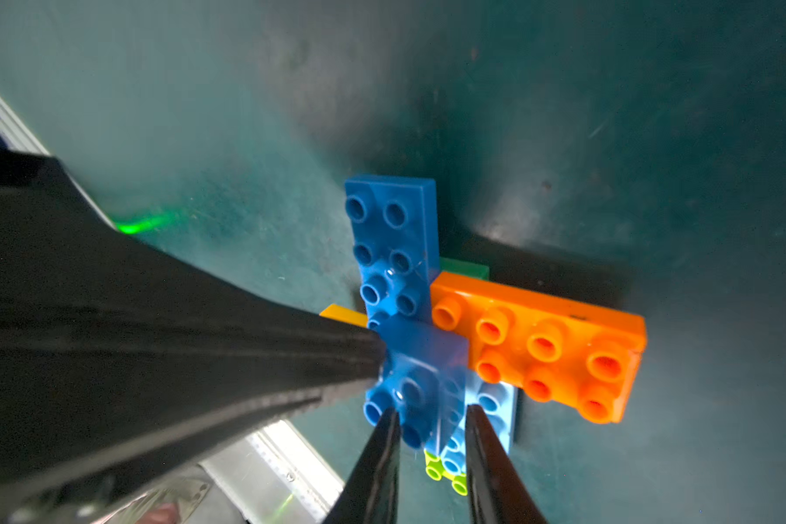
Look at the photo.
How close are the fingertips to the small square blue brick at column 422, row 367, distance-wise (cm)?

2.1 cm.

